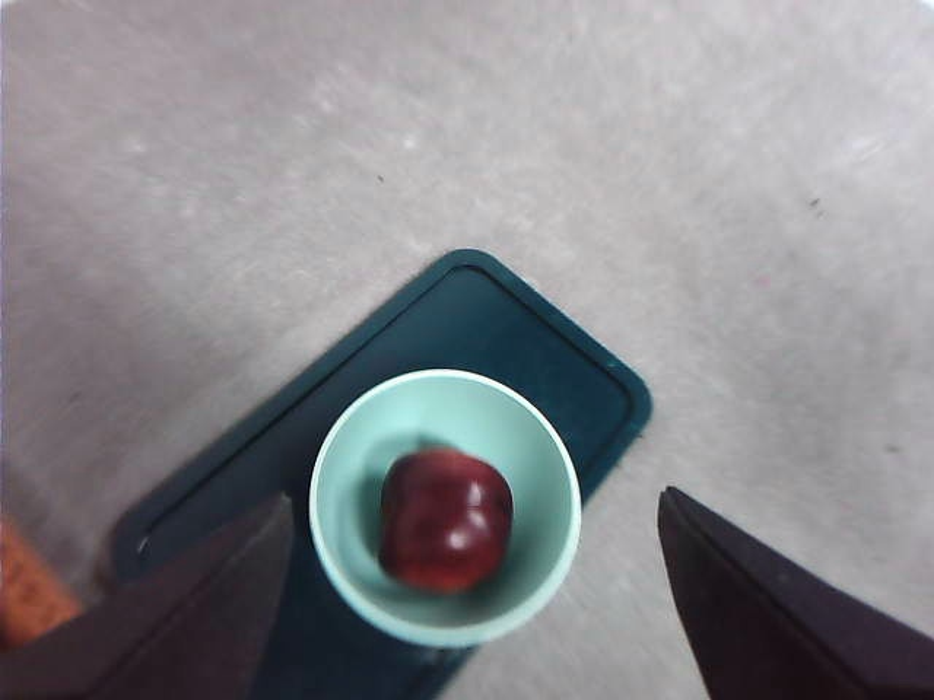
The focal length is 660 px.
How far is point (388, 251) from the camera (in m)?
0.423
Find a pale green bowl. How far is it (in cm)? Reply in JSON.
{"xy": [464, 411], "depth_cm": 34.3}
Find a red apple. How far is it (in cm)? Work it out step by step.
Pixel: (445, 499)
Edges: (444, 592), (448, 449)
Span in the image = sqrt((448 - 444)^2 + (592 - 449)^2) = 143 px
Physical span: about 6.3 cm
Depth = focal length * physical span / span in the image = 660 * 6.3 / 143 = 29.1 cm
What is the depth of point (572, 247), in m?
0.451
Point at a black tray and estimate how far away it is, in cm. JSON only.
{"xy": [464, 314], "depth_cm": 41.0}
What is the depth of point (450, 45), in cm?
52.3
